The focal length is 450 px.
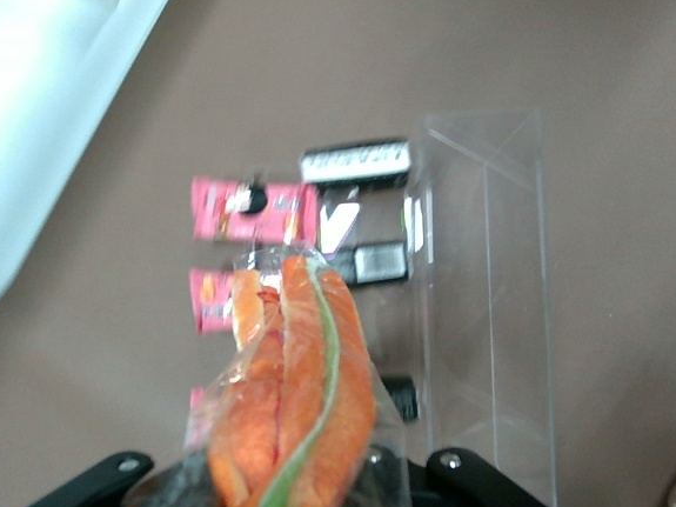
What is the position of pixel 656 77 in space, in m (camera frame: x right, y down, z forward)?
(0.301, -0.167, 0.428)

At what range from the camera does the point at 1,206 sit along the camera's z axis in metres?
0.458

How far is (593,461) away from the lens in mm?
415

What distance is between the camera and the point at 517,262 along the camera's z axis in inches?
17.14

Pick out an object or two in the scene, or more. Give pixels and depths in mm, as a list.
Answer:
- stand (489,308): 436 mm
- sandwich (294,395): 113 mm

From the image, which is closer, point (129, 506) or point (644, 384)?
point (129, 506)

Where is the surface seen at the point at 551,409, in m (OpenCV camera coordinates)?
(0.202, 0.147, 0.423)

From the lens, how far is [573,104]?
17.20 inches

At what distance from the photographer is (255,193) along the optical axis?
40.3 centimetres

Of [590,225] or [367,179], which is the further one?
[590,225]

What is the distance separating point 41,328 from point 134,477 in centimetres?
49.1

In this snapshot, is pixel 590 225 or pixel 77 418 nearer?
pixel 590 225

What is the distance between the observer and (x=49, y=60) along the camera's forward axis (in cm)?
43.9

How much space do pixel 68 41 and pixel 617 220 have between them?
1.831 ft

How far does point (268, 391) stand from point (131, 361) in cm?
42.9

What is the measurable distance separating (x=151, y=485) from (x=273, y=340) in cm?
4.9

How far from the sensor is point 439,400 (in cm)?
43.7

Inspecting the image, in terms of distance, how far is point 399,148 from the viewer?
12.31 inches
